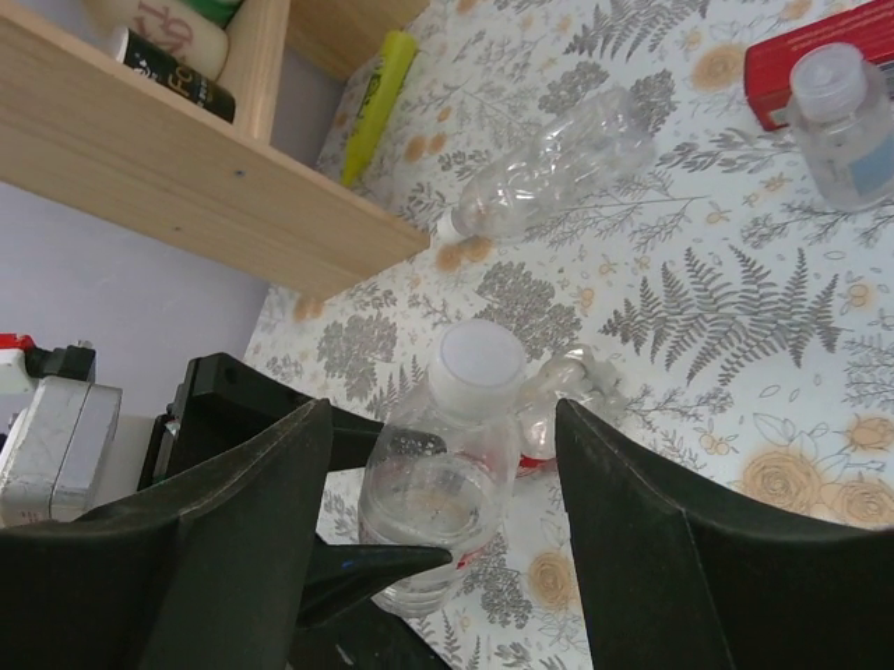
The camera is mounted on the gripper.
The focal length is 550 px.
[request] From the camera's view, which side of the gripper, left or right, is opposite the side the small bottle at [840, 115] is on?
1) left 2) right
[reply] 1
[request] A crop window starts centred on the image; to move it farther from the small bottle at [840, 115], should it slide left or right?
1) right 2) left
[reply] 2
